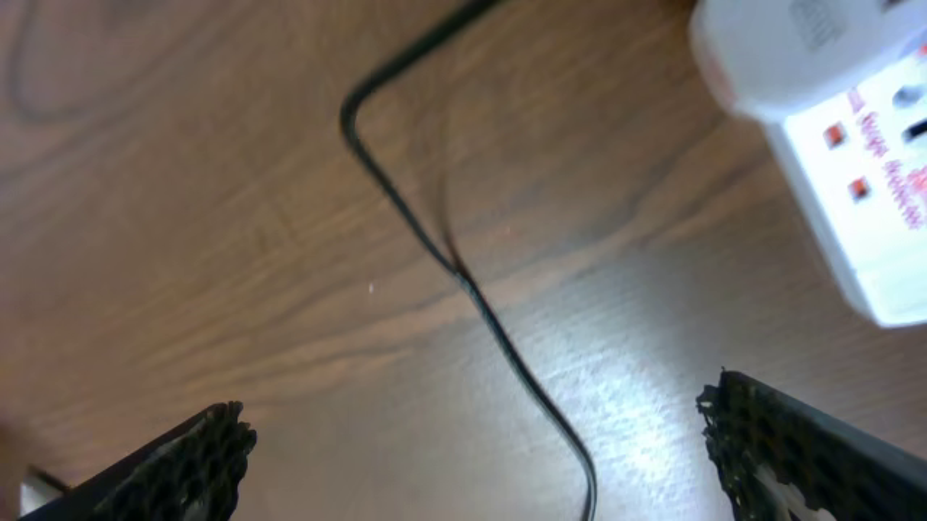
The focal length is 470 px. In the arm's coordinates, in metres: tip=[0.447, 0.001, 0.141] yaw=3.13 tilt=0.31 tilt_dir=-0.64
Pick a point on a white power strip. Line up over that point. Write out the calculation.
White power strip: pixel (842, 110)
Where the gripper would land: (537, 257)
Gap right in the picture: about 0.109 m
Gap up in the picture: about 0.068 m
Picture right, in the arm's axes = (cos(yaw), sin(yaw)) = (cos(3.13), sin(3.13)) = (-1.000, 0.012)
Picture up, in the arm's axes = (-sin(yaw), cos(yaw)) = (-0.012, -1.000)
Move = gap right * picture right + gap up * picture up = 0.109 * (-1.000, 0.012) + 0.068 * (-0.012, -1.000) = (-0.110, -0.067) m
Goal = tip + move = (0.447, 0.001) + (-0.110, -0.067) = (0.337, -0.066) m
Length of the move = sqrt((-0.110)^2 + (-0.067)^2) = 0.129 m
Lined up to begin with (within 0.02 m)? 0.129 >= 0.02, so no
